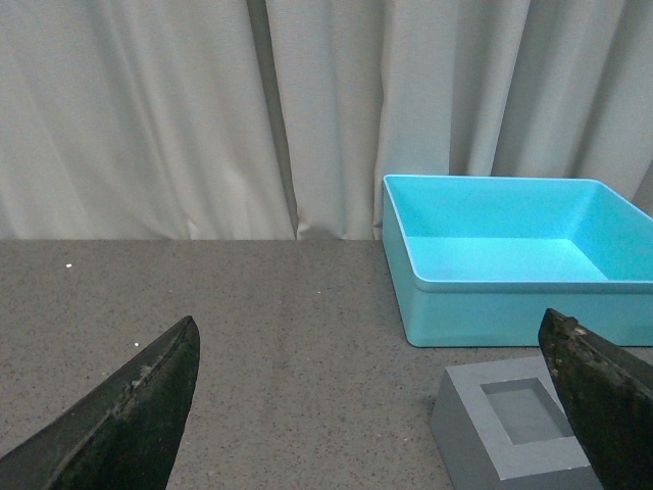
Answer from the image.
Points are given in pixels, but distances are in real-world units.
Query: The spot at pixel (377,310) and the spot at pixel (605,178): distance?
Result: 0.424 m
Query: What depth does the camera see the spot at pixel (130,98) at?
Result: 0.514 m
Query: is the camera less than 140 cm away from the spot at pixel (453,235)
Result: yes
